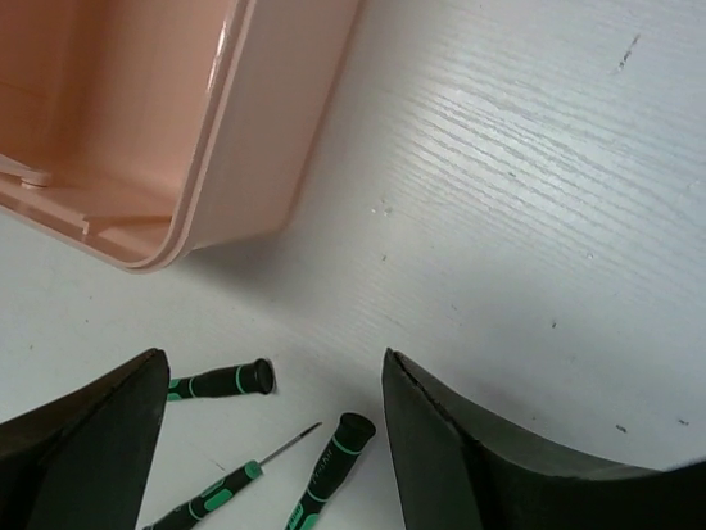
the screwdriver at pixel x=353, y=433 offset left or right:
Right: 0.035 metres.
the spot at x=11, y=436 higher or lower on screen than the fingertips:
Lower.
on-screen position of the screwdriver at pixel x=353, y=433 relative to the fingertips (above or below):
Below.
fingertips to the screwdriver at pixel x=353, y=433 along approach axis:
0.027 metres.
